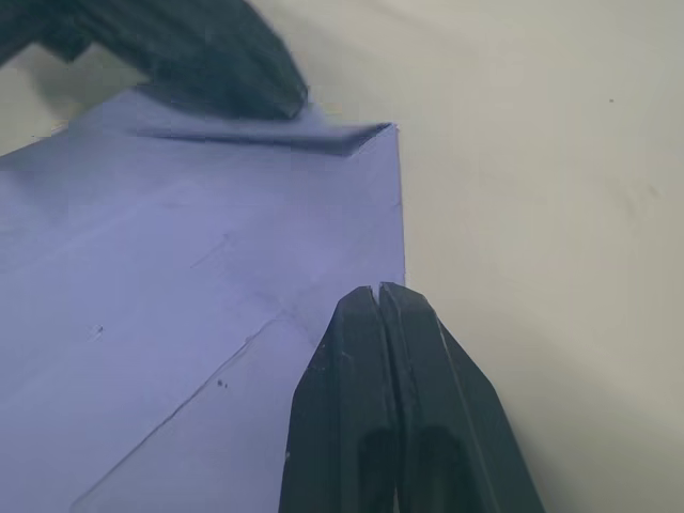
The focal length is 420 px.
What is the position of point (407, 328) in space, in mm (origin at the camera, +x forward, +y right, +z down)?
(70, 11, 13)

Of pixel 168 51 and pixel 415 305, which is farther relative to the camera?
pixel 168 51

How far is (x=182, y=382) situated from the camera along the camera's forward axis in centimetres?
9.3

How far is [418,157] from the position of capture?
5.24 inches

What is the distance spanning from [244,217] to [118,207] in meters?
0.04

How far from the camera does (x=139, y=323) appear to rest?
102 millimetres

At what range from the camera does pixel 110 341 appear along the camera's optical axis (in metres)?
0.10

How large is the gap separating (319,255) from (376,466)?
2.39 inches

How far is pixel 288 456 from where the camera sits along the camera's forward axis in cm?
5.6

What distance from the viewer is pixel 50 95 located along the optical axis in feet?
0.48

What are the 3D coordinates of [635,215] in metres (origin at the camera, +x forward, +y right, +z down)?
(0.117, 0.083, -0.011)

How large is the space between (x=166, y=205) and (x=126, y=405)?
5.5 cm

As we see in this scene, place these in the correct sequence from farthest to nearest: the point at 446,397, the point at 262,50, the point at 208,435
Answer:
the point at 262,50 → the point at 208,435 → the point at 446,397

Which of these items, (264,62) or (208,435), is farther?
(264,62)

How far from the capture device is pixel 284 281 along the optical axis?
10.6 cm

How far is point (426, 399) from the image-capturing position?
6.0 cm

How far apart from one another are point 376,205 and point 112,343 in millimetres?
75

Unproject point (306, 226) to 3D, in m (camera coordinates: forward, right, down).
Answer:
(0.114, -0.010, -0.007)

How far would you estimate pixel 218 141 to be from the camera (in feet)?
0.41

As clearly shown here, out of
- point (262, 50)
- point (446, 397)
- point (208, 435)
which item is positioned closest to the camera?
point (446, 397)

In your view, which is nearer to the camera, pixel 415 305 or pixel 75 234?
pixel 415 305

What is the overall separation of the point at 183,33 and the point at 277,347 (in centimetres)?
8.7

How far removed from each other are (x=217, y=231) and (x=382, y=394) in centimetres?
7.1
